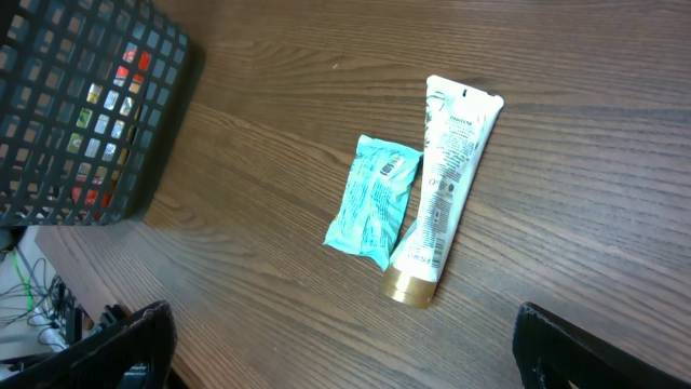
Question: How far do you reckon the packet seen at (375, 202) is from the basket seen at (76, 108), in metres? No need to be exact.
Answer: Roughly 0.41 m in a straight line.

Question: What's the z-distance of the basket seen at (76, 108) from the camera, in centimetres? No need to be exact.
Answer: It's about 45 cm away.

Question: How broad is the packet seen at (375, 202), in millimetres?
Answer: Approximately 65 mm.

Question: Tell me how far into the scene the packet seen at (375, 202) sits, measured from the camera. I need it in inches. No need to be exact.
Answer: That's 14 in.

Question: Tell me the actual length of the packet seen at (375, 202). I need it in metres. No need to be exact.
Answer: Somewhere around 0.12 m.

